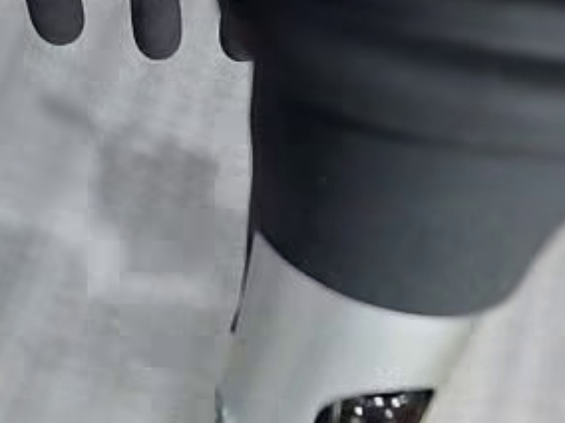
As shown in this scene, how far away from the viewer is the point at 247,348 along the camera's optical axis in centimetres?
10.7

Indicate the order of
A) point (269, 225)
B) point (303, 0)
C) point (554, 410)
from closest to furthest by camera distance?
point (303, 0)
point (269, 225)
point (554, 410)

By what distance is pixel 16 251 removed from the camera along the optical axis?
1.700ft

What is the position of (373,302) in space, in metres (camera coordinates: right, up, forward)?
(0.012, -0.012, 0.083)

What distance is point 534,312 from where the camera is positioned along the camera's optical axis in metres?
0.793

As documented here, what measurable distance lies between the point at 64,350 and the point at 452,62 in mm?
533

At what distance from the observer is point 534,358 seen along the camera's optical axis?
79.4 cm

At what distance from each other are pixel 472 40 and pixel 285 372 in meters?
0.062

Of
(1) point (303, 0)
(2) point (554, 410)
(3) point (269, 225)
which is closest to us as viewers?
(1) point (303, 0)

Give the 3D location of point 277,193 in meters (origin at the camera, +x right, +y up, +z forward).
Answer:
(-0.001, 0.003, 0.083)

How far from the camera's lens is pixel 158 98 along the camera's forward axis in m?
0.579

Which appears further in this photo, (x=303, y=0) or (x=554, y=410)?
(x=554, y=410)

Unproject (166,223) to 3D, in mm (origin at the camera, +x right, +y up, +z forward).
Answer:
(-113, -11, 574)

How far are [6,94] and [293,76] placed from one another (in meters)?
0.528

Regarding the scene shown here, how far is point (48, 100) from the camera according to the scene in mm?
538

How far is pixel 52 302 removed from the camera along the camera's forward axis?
0.528 meters

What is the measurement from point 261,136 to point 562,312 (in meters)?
0.836

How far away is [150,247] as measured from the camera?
56.6 centimetres

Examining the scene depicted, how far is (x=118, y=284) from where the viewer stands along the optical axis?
552 millimetres

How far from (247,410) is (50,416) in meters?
0.479

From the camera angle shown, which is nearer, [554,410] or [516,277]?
[516,277]
